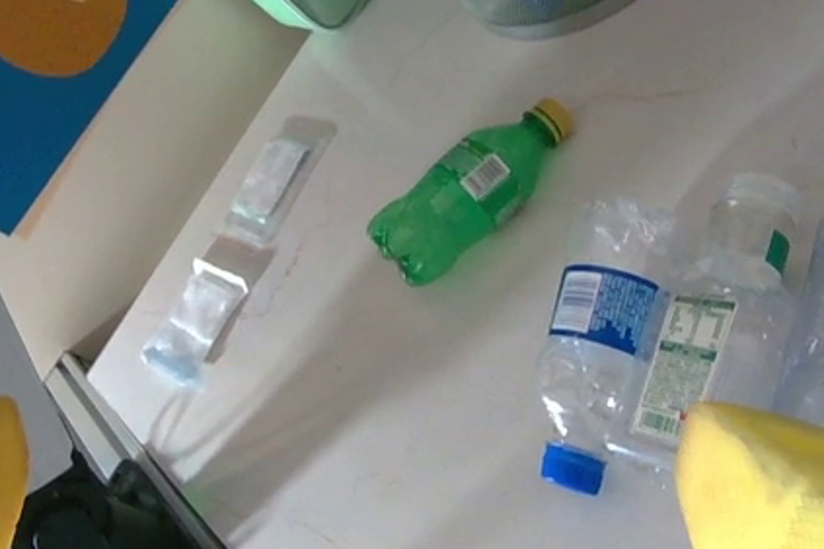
Query: On the image's horizontal axis, does the green bottle fall left or right of the green-and-white label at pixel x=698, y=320?
Result: left
Query: Going by the picture alone, is the green-and-white label up or down from the green bottle? One word.
Result: down
